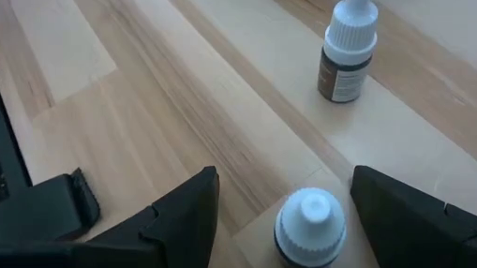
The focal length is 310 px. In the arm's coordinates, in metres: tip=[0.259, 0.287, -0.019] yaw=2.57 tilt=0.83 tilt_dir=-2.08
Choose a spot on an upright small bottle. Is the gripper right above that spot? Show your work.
Upright small bottle: at (309, 227)
Going straight down, the gripper lands at: (287, 182)
Gap right in the picture ≈ 0.004 m
Gap up in the picture ≈ -0.023 m
Picture right, in the arm's axes = (cos(yaw), sin(yaw)) = (cos(2.57), sin(2.57)) = (-0.841, 0.541)
Picture up, in the arm's axes = (-sin(yaw), cos(yaw)) = (-0.541, -0.841)
Move = gap right · picture right + gap up · picture up = 0.004 · (-0.841, 0.541) + (-0.023) · (-0.541, -0.841) = (0.009, 0.022) m
New position = tip + move = (0.259, 0.287) + (0.009, 0.022) = (0.268, 0.309) m
Distance to move = √(0.009² + 0.022²) = 0.024 m
Lined up (within 0.02 m)? 0.024 ≥ 0.02, so no
